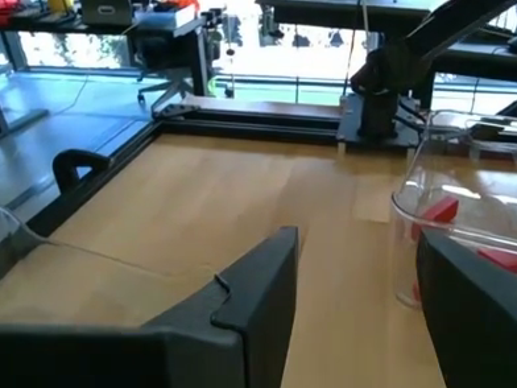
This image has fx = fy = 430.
the red block near (445, 206) forward separation from fingertips along the gripper's axis - 0.384 metres.
the red block near (445, 206) lateral position vs fingertips - Right: 0.149 metres.
